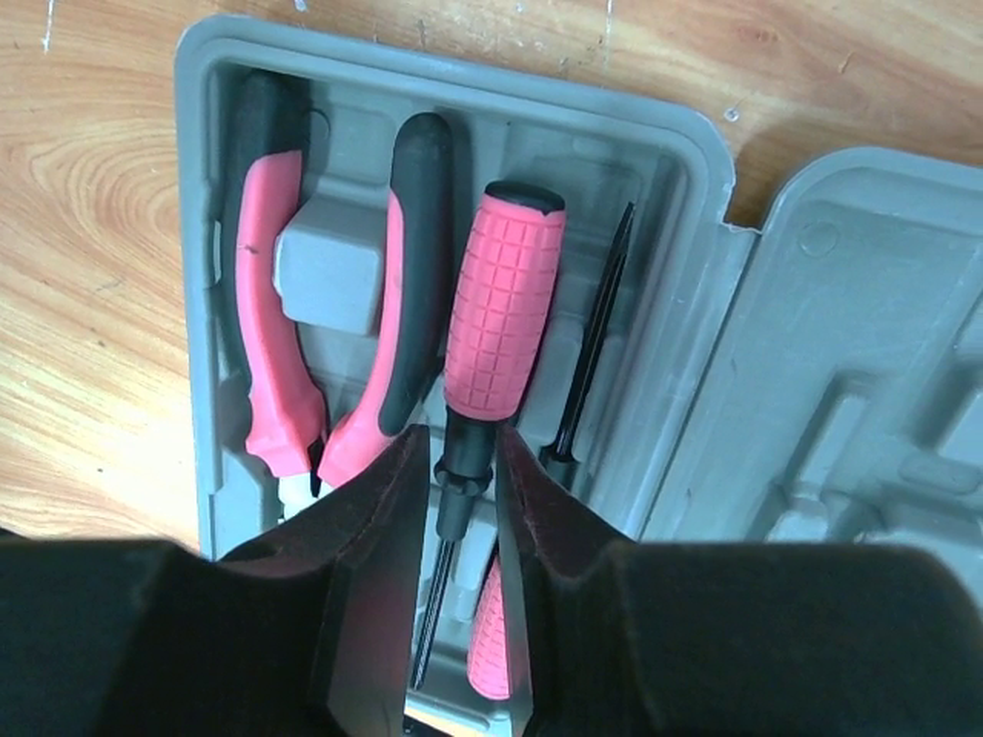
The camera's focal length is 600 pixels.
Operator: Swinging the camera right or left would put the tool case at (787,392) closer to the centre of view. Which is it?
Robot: right
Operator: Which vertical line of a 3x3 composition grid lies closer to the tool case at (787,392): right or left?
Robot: right
